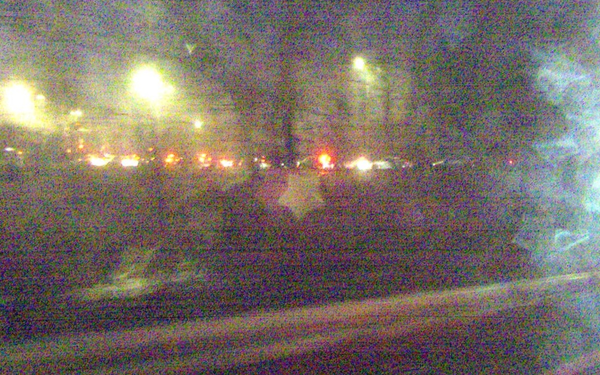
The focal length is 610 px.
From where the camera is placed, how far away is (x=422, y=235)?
9015 millimetres

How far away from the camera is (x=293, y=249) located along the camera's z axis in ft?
31.5

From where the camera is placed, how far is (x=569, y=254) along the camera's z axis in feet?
29.7

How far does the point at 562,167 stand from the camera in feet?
44.5

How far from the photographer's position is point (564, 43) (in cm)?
1295

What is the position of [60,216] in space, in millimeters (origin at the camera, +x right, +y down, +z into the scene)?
(-3752, 425, 9854)

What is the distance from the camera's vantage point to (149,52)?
1279 centimetres

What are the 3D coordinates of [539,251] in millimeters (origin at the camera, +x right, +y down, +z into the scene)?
(3616, 935, 9015)

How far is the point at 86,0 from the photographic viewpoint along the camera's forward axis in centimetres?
749

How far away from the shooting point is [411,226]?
33.7 feet

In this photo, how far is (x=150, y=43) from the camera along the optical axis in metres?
13.8
